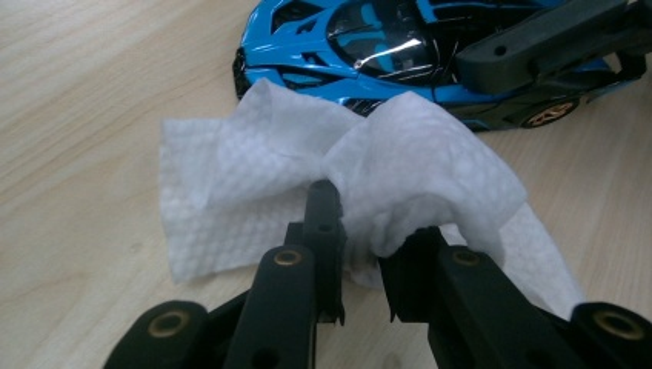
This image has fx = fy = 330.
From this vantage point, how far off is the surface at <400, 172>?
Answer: about 0.066 m
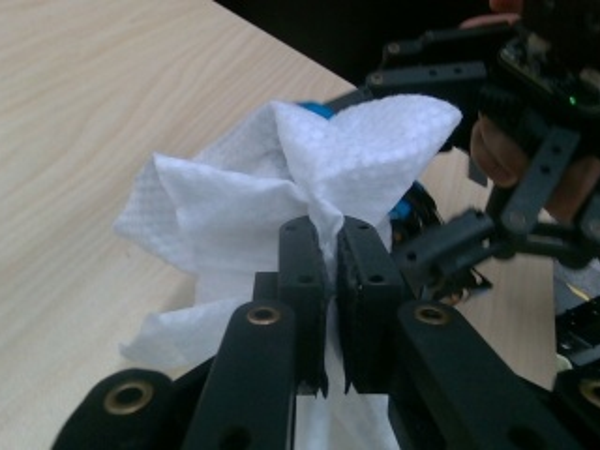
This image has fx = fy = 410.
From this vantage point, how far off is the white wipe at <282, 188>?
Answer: about 0.098 m
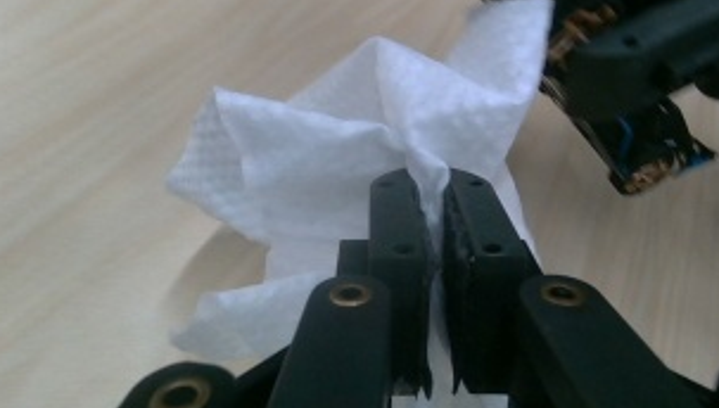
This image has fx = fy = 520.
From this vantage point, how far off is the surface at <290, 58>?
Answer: about 0.250 m
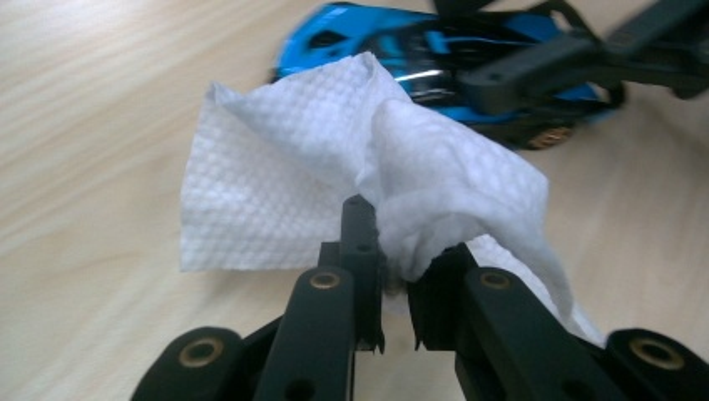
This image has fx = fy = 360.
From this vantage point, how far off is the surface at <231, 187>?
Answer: about 0.096 m
